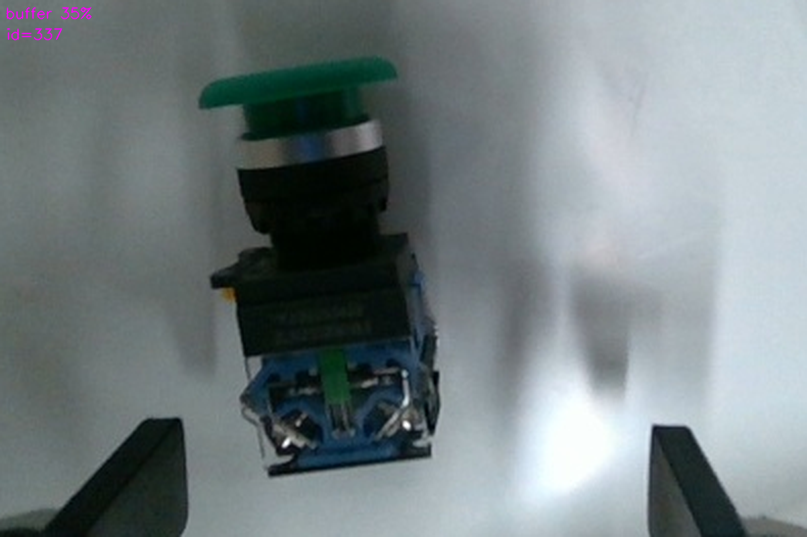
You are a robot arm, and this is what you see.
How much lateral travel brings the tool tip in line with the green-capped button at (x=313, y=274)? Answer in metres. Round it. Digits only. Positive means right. -0.02
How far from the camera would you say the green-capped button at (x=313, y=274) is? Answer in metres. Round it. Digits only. 0.16
